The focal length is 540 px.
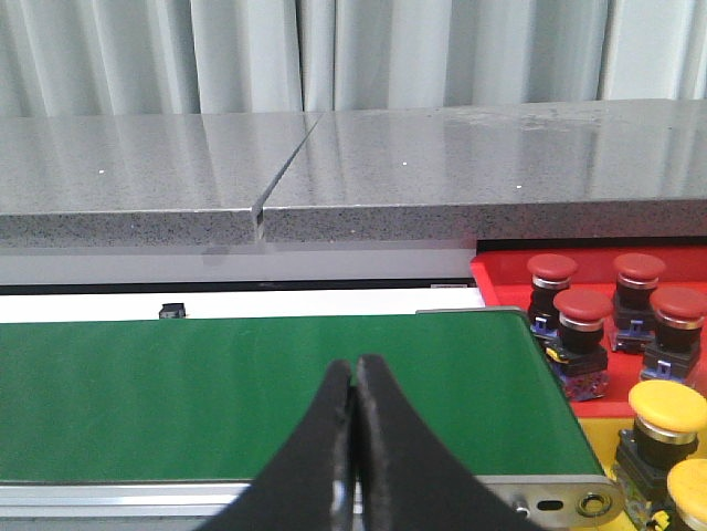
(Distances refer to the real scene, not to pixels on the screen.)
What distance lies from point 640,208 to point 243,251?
38.9 centimetres

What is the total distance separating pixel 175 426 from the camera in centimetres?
28.8

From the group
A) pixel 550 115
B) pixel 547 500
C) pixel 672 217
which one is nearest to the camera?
pixel 547 500

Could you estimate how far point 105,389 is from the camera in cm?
31.9

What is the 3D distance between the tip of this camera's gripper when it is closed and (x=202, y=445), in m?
0.188

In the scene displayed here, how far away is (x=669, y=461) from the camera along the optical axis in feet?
0.912

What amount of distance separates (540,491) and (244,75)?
1.041 m

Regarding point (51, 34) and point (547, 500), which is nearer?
point (547, 500)

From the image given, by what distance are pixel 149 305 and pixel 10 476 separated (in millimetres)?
308

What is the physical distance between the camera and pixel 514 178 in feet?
1.927

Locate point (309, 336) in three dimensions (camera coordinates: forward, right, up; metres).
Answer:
(0.362, -0.032, -0.055)

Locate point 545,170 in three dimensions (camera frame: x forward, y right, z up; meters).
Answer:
(0.609, 0.211, 0.093)

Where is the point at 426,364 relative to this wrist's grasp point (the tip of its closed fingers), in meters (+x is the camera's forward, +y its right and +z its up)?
(0.210, 0.041, -0.035)

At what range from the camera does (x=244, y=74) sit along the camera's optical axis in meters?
1.115

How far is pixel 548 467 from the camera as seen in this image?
9.85 inches

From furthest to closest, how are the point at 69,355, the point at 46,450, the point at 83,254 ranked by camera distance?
the point at 83,254 → the point at 69,355 → the point at 46,450

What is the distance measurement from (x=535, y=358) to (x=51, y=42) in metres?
1.171

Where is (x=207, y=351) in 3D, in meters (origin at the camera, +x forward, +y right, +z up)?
(0.352, -0.098, -0.063)

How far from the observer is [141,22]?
1.095m

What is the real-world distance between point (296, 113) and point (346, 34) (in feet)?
0.583

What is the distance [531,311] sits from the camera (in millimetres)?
443

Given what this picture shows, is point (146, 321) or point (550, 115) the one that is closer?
point (146, 321)

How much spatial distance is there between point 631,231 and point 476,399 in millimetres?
311

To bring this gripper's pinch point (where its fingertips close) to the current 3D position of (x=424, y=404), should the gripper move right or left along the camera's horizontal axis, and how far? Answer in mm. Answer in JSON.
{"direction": "right", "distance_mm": 36}

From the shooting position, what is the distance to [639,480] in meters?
0.289

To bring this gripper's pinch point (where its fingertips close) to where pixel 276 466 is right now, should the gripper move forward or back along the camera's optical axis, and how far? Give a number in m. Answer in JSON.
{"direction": "back", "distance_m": 0.042}
